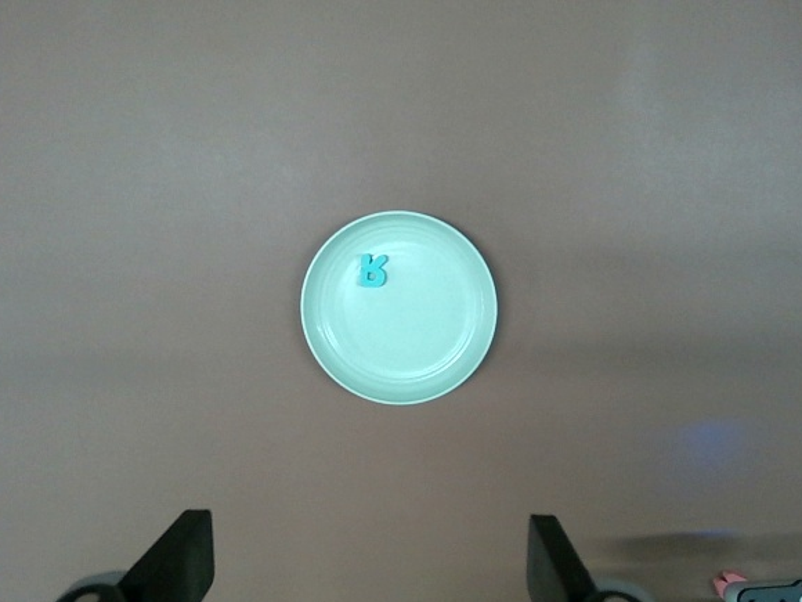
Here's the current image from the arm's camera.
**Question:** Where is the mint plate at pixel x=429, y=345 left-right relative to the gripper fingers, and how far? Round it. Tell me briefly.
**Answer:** Maybe 4 centimetres right.

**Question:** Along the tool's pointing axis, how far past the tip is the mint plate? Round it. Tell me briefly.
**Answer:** 41 centimetres forward.

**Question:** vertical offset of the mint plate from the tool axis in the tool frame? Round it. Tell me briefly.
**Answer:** Roughly 2 centimetres up.

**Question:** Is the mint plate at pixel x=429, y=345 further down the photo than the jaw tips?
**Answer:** No.

